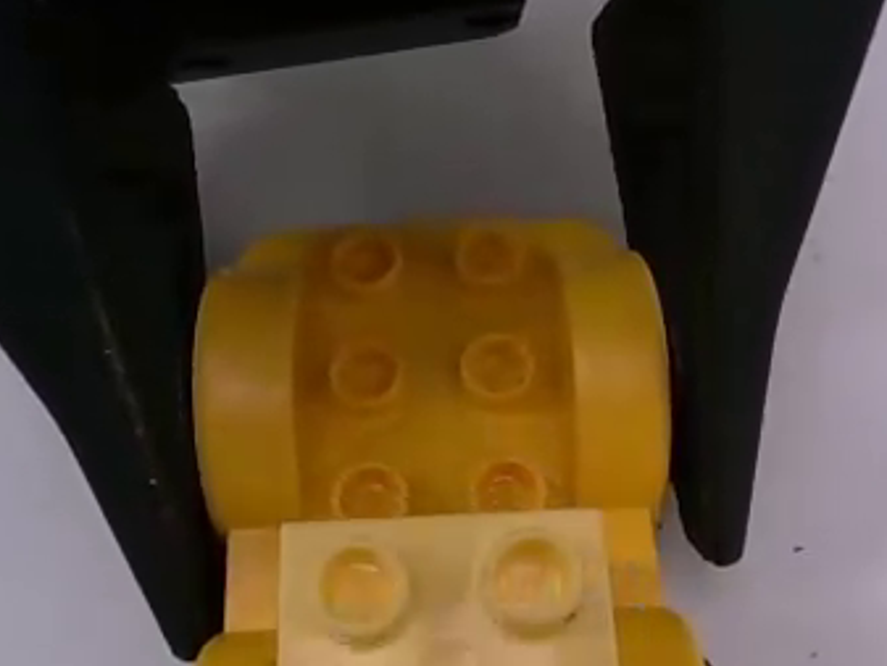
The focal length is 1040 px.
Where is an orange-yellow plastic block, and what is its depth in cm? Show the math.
Position in the image: (398, 372)
Opposite edges: (196, 384), (664, 360)
Apparent size = √((664 - 196)² + (384 - 360)²) = 469 px
Actual size ≈ 5.1 cm
Depth = focal length · actual size / apparent size = 1040 · 5.1 / 469 = 11.3 cm
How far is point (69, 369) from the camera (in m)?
0.103
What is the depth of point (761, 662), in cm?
13.9
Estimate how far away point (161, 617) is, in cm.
11.9
